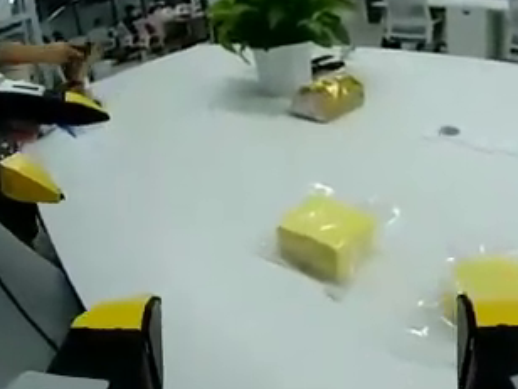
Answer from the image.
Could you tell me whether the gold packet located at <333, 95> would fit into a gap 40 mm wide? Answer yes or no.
No
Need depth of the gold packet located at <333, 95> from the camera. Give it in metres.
The camera sees the gold packet located at <333, 95> at a depth of 0.703 m.
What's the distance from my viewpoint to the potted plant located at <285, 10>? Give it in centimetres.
The camera is separated from the potted plant located at <285, 10> by 77.8 cm.
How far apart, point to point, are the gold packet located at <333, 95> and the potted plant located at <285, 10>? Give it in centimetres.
Between the gold packet located at <333, 95> and the potted plant located at <285, 10>, the distance is 24.6 cm.
